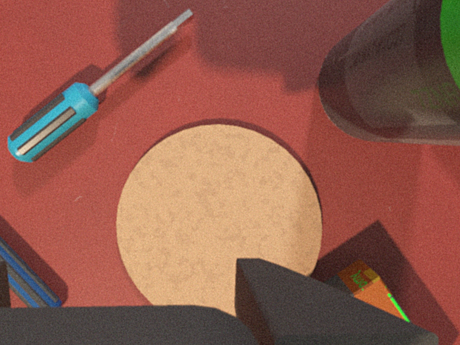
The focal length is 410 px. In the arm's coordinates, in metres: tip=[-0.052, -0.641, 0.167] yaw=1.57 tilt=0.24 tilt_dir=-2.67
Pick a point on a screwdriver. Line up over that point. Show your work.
Screwdriver: at (80, 101)
Spot straight below the gripper: (165, 219)
Offset right in the picture ≈ -0.037 m
Offset up in the picture ≈ 0.056 m
Picture right, in the arm's axes = (cos(yaw), sin(yaw)) = (cos(1.57), sin(1.57)) = (0.001, 1.000)
Picture up, in the arm's axes = (-sin(yaw), cos(yaw)) = (-1.000, 0.001)
Move = offset right × picture right + offset up × picture up = -0.037 × (0.001, 1.000) + 0.056 × (-1.000, 0.001) = (-0.056, -0.037) m
Goal = tip + move = (-0.052, -0.641) + (-0.056, -0.037) = (-0.108, -0.678) m
Length of the move = √((-0.056)² + (-0.037)²) = 0.067 m
Lined up before moving (within 0.02 m)? 0.067 ≥ 0.02, so no
